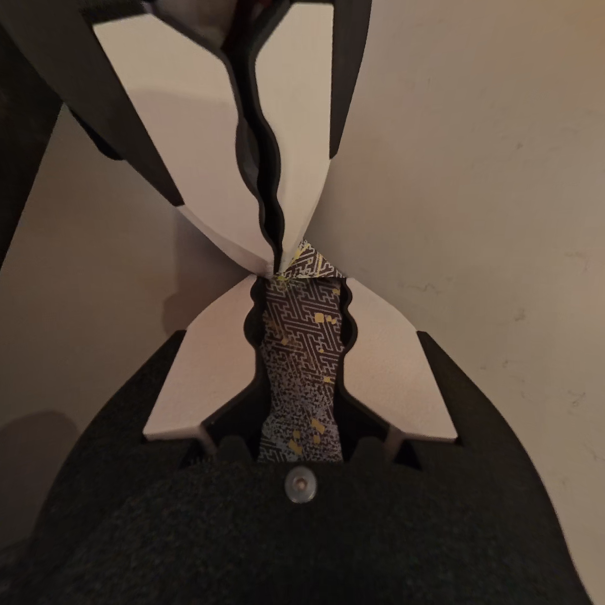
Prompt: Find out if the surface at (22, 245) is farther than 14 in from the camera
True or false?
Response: false

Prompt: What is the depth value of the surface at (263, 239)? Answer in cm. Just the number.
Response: 10.6

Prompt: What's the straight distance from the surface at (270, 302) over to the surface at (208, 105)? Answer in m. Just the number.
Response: 0.091

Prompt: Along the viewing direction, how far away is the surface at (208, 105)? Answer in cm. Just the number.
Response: 7.2

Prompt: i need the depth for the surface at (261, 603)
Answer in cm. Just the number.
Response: 3.7

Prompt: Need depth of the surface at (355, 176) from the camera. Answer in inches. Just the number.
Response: 5.7

